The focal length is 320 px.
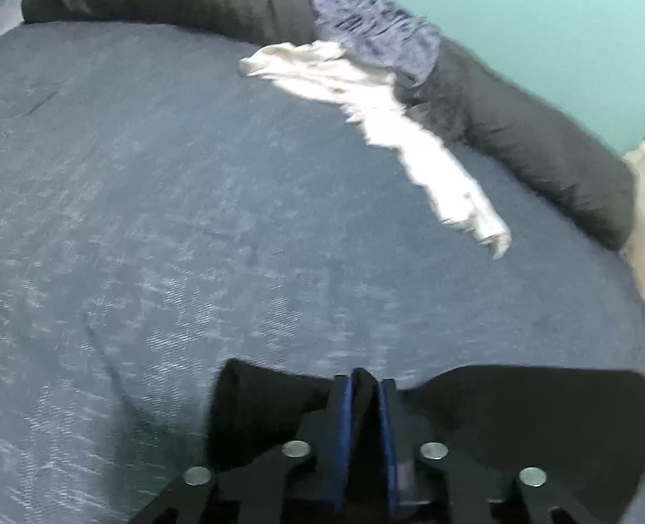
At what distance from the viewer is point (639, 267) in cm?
76.4

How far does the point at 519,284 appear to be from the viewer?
0.36m

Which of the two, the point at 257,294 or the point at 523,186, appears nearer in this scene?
the point at 257,294

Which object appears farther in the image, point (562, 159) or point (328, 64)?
point (562, 159)

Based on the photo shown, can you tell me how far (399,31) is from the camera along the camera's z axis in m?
0.45

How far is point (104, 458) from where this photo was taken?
0.10 metres

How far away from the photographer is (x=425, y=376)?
0.20m

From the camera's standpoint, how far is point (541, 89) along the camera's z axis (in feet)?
2.48

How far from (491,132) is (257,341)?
2.148 ft

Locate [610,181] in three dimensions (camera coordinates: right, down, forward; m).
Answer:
(0.840, -0.278, 0.669)

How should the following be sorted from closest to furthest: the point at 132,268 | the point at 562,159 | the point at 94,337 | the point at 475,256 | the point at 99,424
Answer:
the point at 99,424
the point at 94,337
the point at 132,268
the point at 475,256
the point at 562,159

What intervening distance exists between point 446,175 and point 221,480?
443 mm

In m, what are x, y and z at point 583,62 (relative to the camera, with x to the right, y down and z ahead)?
(0.796, -0.697, 0.648)

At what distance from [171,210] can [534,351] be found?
35.5 centimetres

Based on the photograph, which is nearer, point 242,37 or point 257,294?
point 257,294

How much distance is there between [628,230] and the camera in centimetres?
72.5

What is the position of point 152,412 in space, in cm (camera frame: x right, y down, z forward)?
(-7.9, 6.4, 12.1)

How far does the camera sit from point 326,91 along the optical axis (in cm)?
42.7

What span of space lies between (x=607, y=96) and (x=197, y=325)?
1.35 metres

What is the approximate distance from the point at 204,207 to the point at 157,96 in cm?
18.3

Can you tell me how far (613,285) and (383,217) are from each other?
32.82 inches

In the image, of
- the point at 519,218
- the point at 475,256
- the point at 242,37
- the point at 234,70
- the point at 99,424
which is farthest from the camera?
the point at 519,218

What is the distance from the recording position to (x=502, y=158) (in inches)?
24.90
